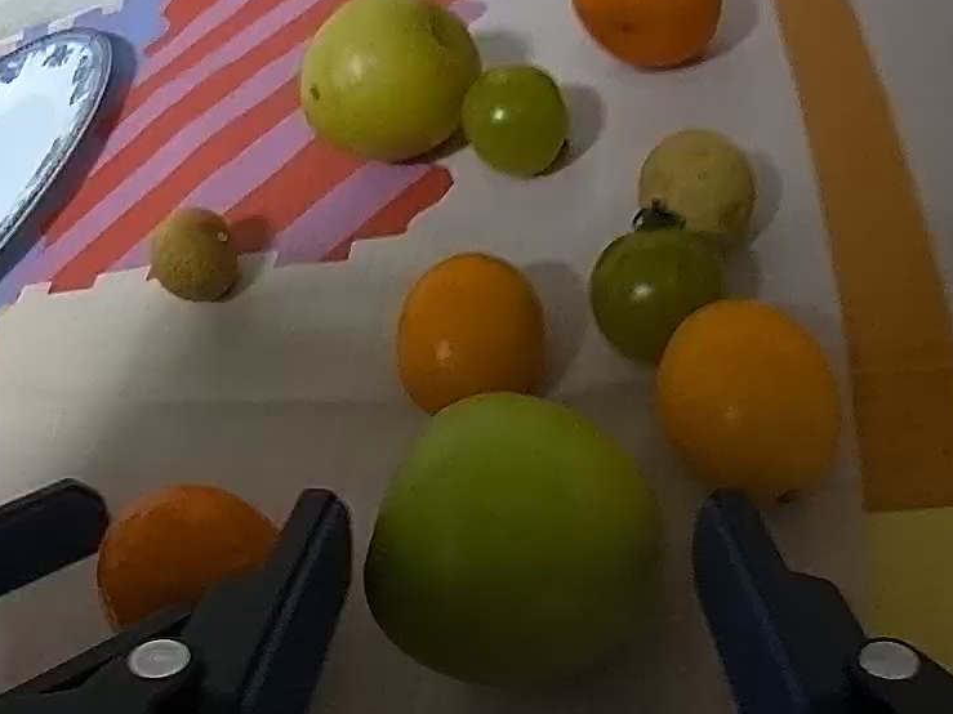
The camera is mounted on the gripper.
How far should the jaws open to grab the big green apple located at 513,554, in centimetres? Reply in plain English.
The real width of the big green apple located at 513,554 is roughly 4.2 cm.
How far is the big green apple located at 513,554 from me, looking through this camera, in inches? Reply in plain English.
The big green apple located at 513,554 sits 4.1 in from the camera.
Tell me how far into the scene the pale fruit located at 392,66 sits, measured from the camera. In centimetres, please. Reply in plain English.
The pale fruit located at 392,66 appears at a camera distance of 19.9 cm.
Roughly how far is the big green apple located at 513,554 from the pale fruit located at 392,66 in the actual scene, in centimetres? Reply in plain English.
A straight line from the big green apple located at 513,554 to the pale fruit located at 392,66 would be 13.8 cm long.
